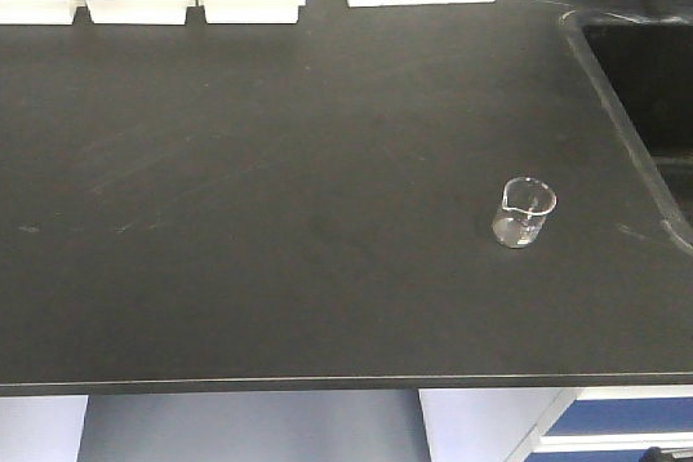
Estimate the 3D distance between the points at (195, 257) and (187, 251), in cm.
1.1
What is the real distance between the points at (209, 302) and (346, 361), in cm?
14.0
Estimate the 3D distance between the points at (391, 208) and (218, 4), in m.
0.399
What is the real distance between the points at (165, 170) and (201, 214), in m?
0.085
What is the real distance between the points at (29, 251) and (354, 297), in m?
0.334
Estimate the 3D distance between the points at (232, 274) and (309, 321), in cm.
9.2
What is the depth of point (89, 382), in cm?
55.9
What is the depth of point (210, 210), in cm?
67.8
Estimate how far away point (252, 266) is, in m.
0.632
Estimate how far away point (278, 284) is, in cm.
62.0
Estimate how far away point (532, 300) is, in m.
0.611
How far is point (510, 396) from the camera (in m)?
0.833
